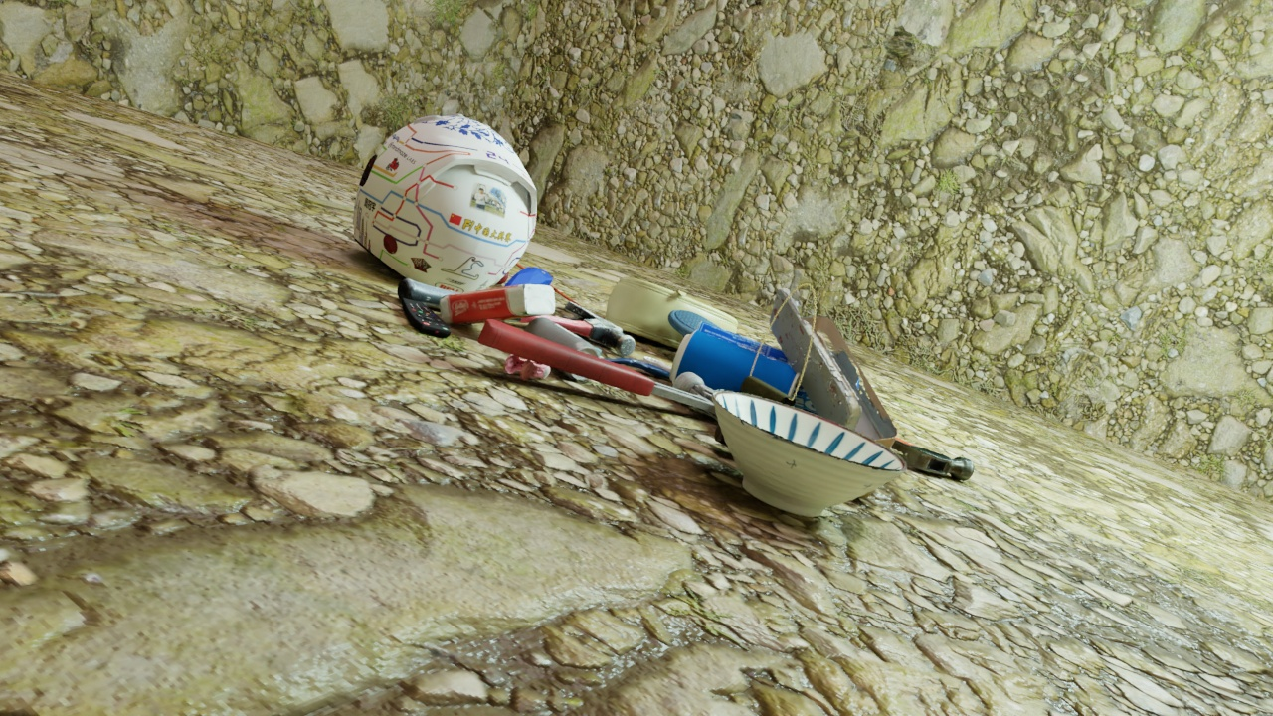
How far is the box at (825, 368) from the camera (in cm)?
112.9
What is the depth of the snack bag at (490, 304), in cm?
106.1
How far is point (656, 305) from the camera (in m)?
1.47
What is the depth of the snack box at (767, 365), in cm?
121.0
